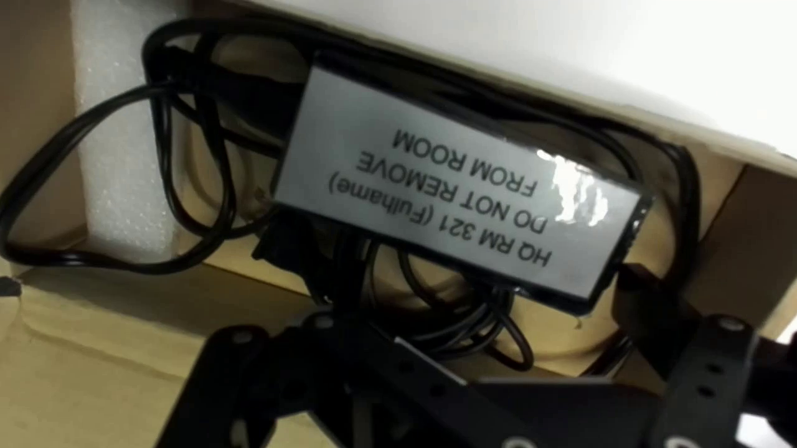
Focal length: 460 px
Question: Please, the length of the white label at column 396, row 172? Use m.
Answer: 0.101 m

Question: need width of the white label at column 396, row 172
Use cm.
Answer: 3.8 cm

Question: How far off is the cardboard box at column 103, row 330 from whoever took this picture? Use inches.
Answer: 6.8 in

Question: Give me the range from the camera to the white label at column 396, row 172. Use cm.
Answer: 13.1 cm

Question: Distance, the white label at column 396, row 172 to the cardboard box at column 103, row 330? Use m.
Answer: 0.131 m

